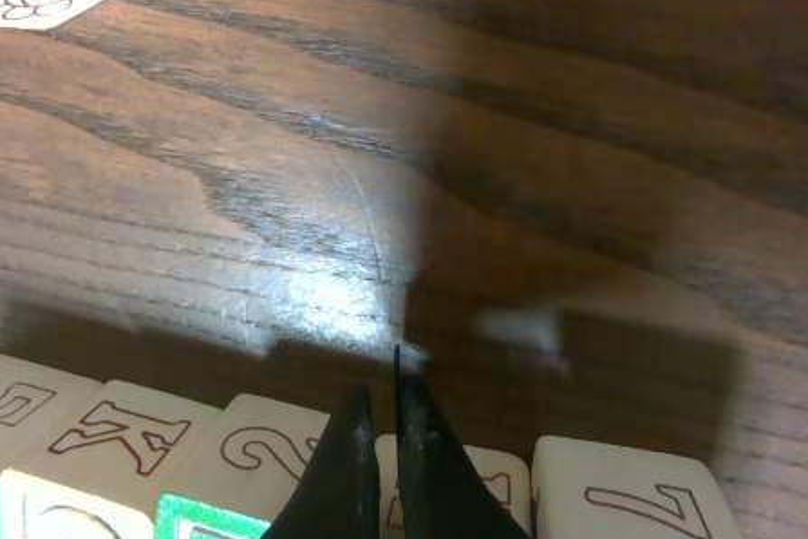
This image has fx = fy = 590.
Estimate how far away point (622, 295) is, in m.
0.100
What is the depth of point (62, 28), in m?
0.110
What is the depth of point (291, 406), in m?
0.119
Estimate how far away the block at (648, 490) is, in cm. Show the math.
Physical size ~ 3.1 cm
Opposite edges: (534, 490), (718, 490)
Size in pixels = 718 - 534 = 184 px
Depth = focal length * physical size / size in pixels = 590 * 3.1 / 184 = 9.9 cm
